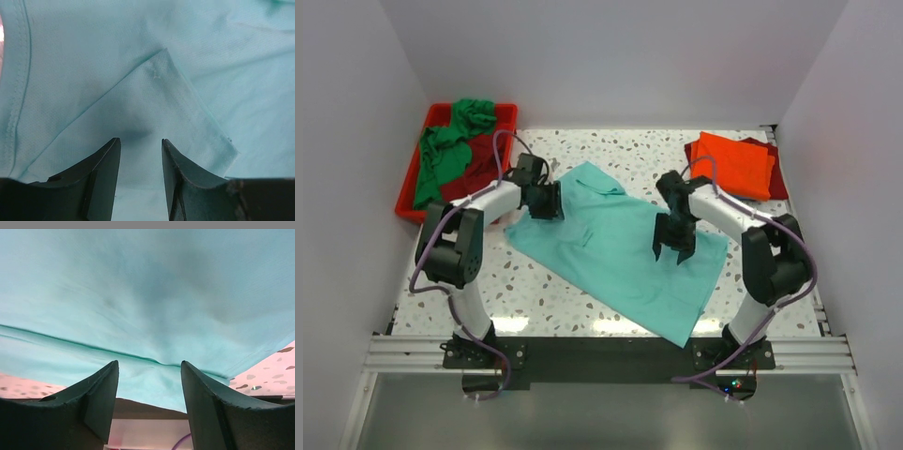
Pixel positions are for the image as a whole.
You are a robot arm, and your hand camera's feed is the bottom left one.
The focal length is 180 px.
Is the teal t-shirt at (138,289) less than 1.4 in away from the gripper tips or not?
Nope.

